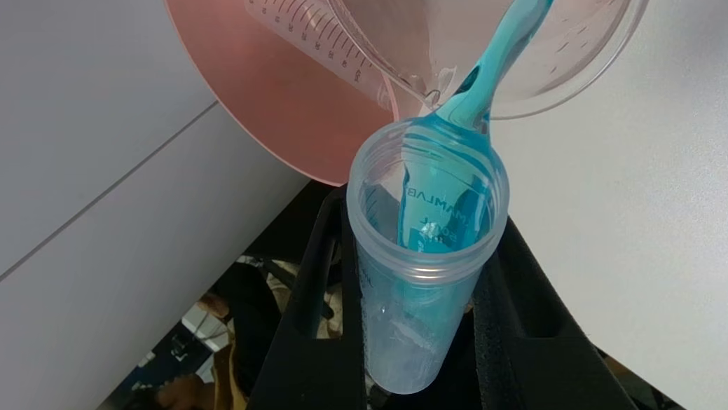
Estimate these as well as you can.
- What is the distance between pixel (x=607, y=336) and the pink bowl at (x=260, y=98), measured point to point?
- 31.9 cm
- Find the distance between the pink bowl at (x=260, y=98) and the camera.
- 28.9 cm
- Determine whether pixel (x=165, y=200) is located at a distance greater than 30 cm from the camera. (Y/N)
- Y
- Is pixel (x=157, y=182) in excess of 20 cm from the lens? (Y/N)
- Y
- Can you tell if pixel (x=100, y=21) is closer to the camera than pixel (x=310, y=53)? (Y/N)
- N
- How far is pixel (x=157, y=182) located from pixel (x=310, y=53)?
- 26.3 cm
